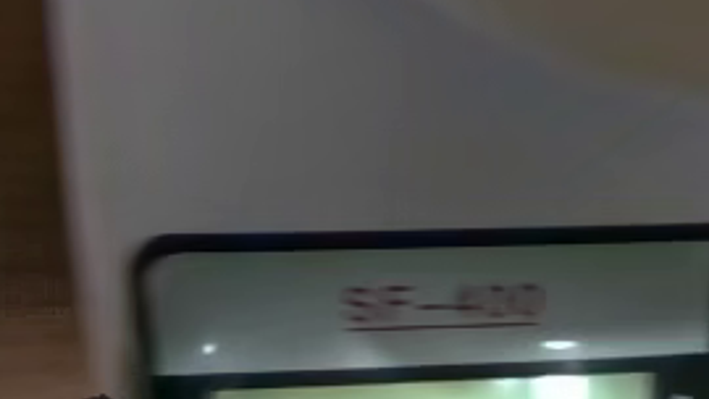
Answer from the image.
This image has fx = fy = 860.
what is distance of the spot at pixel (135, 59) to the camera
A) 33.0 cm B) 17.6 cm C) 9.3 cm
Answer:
C
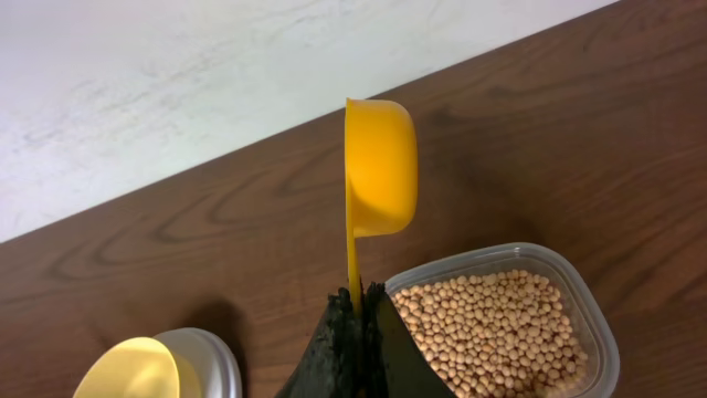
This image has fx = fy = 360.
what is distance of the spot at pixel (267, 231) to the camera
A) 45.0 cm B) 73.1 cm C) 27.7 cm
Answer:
A
